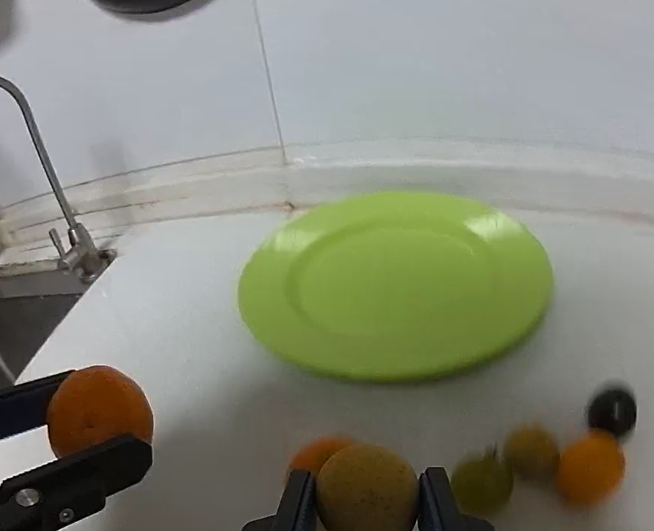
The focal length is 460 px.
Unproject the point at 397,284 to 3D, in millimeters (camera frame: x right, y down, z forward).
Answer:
(49, 13, 317)

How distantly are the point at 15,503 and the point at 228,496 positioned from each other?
13.8cm

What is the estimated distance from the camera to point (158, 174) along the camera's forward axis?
490 mm

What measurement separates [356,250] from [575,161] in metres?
0.217

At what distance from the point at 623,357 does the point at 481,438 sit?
112mm

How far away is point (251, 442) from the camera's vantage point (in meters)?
0.231

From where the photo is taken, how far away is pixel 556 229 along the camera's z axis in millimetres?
360

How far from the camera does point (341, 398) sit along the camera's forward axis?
24.8cm

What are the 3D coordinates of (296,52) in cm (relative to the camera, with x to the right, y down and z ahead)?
(-3.0, -19.4, 38.4)

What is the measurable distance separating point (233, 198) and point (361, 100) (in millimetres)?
167

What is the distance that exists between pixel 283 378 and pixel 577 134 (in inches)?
12.75

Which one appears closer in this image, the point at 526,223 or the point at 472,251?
the point at 472,251

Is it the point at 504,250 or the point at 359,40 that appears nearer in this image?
the point at 504,250

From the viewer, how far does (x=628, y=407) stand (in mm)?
179

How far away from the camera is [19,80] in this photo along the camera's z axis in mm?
448

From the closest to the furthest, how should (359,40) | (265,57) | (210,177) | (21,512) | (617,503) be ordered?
(21,512) < (617,503) < (359,40) < (265,57) < (210,177)

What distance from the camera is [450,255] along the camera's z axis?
1.102 ft

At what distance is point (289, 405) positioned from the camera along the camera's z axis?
24.8 centimetres

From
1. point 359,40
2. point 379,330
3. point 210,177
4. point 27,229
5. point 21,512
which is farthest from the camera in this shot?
point 27,229

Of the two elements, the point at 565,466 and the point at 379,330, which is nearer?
the point at 565,466

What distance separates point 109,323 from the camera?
1.160 ft

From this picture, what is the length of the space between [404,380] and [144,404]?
153 mm

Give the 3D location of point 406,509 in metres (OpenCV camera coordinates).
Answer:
(0.018, 0.057, 0.096)
